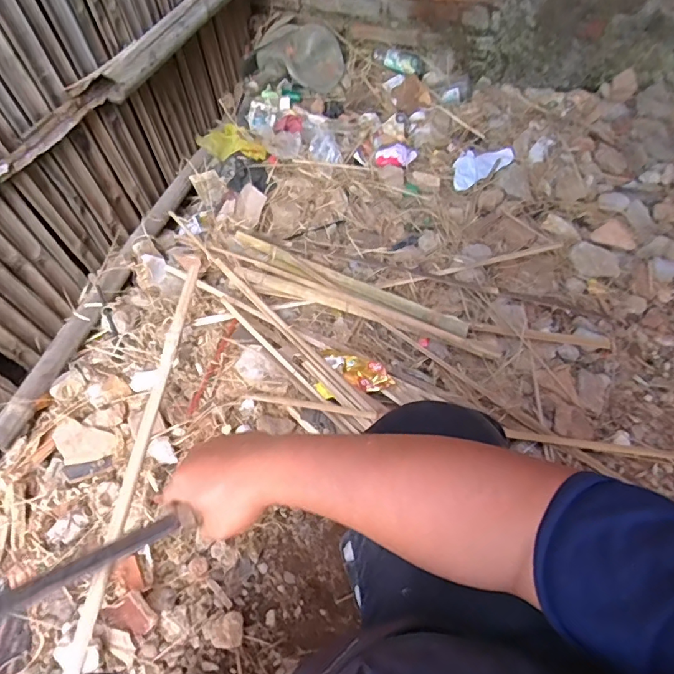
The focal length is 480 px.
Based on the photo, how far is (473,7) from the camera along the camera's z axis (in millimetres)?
1347

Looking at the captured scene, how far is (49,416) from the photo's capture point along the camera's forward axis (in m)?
0.848

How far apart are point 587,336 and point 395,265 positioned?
1.335ft

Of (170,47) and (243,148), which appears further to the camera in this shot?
(243,148)

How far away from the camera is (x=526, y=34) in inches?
53.60

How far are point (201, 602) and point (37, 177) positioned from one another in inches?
30.36

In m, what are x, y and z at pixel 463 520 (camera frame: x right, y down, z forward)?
(0.090, 0.131, 0.340)

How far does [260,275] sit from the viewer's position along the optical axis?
1.029 m

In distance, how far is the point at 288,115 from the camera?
1362mm

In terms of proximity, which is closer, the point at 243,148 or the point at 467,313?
the point at 467,313

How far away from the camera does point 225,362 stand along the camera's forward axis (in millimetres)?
949

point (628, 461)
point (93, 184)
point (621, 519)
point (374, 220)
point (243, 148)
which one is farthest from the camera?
point (243, 148)

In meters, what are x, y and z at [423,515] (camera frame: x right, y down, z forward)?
(0.063, 0.130, 0.348)

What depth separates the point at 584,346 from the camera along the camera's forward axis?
36.23 inches

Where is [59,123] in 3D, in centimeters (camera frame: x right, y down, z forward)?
(-49.5, -38.0, 85.1)

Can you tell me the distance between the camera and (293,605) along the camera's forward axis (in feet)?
2.449

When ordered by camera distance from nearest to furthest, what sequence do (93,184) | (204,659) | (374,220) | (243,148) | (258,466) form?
(258,466), (204,659), (93,184), (374,220), (243,148)

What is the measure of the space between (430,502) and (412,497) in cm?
1.3

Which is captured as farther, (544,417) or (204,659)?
(544,417)

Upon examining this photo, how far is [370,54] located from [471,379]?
1.081 m

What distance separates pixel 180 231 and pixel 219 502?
0.893 meters

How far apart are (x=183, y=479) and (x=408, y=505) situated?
20.0 centimetres

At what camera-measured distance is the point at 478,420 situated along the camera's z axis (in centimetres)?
47.4
